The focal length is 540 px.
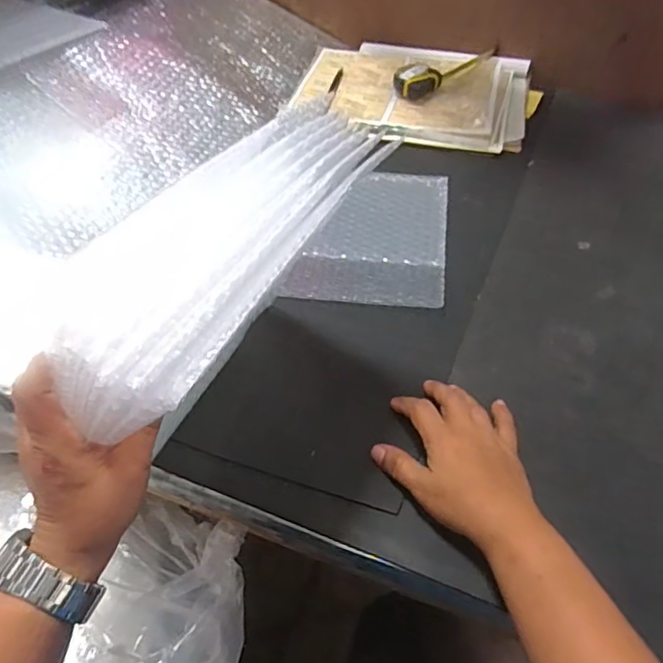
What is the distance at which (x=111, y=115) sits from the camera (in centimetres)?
68.6

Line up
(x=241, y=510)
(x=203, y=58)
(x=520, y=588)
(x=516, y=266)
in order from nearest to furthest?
(x=520, y=588) → (x=241, y=510) → (x=516, y=266) → (x=203, y=58)

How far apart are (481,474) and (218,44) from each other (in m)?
0.758

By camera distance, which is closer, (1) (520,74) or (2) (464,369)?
(2) (464,369)

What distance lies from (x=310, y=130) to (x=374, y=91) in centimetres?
56.8

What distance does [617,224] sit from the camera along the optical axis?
0.632 meters

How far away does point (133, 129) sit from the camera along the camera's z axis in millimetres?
685

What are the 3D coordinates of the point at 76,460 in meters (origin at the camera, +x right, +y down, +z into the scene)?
(-0.139, 0.070, 0.294)

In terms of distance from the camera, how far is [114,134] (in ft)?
2.193

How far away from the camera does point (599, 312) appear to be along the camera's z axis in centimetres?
54.0

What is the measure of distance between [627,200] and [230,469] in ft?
1.898

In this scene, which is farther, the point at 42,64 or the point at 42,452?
the point at 42,64

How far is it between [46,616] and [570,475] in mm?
380

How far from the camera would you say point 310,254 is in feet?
1.949

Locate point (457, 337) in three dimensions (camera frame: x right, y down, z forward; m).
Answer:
(0.120, 0.006, 0.516)

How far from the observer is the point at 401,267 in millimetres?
577

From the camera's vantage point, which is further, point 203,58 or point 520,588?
point 203,58

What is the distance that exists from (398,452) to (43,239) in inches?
17.21

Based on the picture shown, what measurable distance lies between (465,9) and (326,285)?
61.5 centimetres

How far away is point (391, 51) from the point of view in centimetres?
90.8

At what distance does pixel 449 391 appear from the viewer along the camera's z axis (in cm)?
45.0

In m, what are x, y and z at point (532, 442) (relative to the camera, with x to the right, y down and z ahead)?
(0.171, 0.094, 0.459)

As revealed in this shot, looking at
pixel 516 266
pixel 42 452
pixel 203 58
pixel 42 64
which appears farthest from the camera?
pixel 203 58
